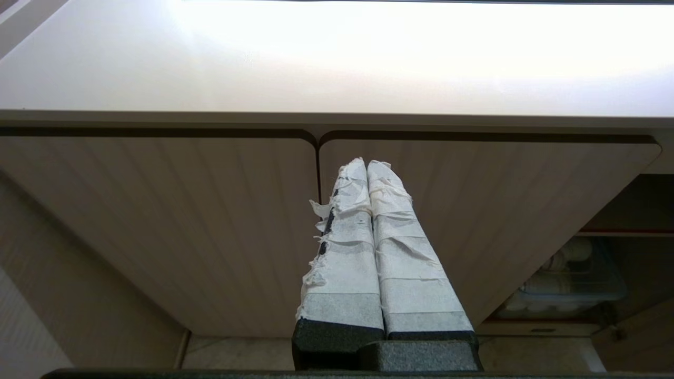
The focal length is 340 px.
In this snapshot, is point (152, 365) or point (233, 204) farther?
point (152, 365)

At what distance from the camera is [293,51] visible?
417 millimetres

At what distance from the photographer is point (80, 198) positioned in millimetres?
474

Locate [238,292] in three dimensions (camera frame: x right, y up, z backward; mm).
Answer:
(-210, -211, -729)

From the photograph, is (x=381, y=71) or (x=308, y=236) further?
(x=308, y=236)

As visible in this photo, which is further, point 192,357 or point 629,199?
point 192,357

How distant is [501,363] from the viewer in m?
1.017

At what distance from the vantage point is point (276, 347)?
3.386 feet

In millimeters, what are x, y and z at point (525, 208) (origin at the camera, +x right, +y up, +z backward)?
(261, -20, -468)

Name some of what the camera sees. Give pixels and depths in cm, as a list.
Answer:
- cabinet (158, 221): 51.1 cm

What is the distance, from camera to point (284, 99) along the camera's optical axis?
0.359 metres

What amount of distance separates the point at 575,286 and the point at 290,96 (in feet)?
2.967

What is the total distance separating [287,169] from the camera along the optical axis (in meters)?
0.413

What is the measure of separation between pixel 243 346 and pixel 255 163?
0.824 meters

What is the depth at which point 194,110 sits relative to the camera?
1.148 feet

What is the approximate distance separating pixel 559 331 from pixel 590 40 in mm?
885

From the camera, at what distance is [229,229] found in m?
0.524

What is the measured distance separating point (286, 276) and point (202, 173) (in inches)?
12.01
